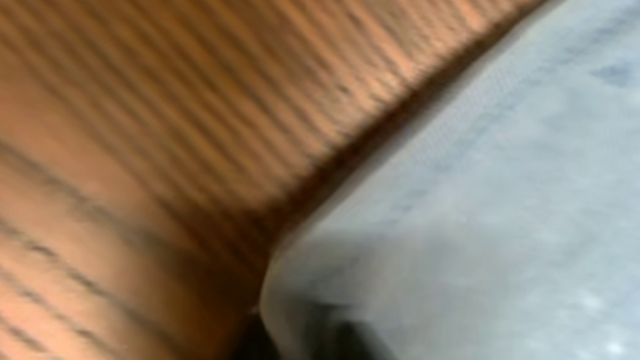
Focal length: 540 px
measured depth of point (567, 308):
4.1 in
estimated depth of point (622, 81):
3.7 in
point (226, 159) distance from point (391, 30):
1.4 in
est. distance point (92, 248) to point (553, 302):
3.3 in
